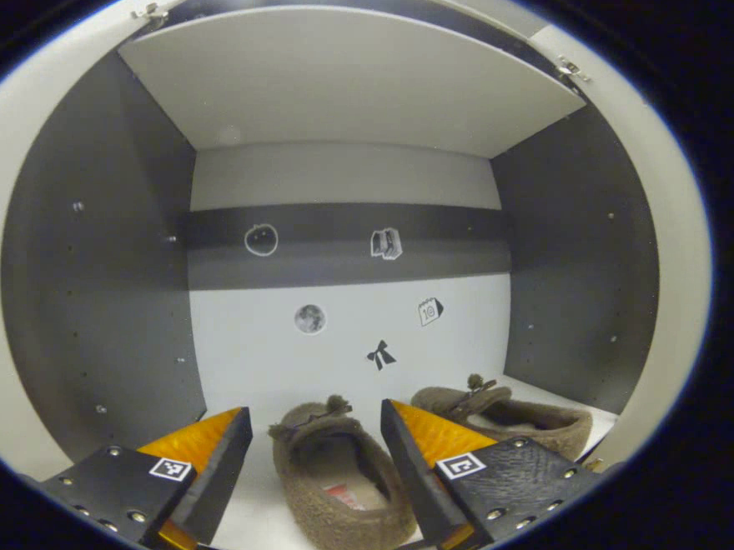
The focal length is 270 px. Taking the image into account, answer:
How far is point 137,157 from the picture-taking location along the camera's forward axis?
0.489 ft

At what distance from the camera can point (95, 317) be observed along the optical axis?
109 millimetres

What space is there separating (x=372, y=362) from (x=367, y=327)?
58 mm

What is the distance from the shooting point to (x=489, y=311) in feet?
1.39

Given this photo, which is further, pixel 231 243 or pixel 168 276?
pixel 231 243

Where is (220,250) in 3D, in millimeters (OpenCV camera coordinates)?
(-199, -39, 324)

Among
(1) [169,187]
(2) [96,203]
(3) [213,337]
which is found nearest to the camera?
(2) [96,203]

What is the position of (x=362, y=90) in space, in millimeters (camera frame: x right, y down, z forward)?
(11, -244, 244)

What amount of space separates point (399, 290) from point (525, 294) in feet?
0.76

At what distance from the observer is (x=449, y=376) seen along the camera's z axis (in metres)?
0.40

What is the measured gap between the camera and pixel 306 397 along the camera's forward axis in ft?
1.11

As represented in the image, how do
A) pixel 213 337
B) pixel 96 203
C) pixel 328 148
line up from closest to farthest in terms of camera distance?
pixel 96 203, pixel 213 337, pixel 328 148

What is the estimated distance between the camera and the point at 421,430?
10.7 cm

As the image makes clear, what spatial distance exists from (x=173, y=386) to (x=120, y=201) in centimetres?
23.3

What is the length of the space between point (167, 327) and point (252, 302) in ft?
0.41

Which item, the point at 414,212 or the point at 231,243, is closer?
the point at 231,243

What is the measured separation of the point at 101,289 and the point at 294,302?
24.7 centimetres

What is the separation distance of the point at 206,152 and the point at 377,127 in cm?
26.8

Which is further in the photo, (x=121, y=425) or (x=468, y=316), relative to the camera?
(x=468, y=316)

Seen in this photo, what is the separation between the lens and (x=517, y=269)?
0.42m

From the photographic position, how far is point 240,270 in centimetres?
33.1

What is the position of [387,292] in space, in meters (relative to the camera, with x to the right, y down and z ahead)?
(0.030, 0.027, 0.379)

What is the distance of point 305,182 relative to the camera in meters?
0.36
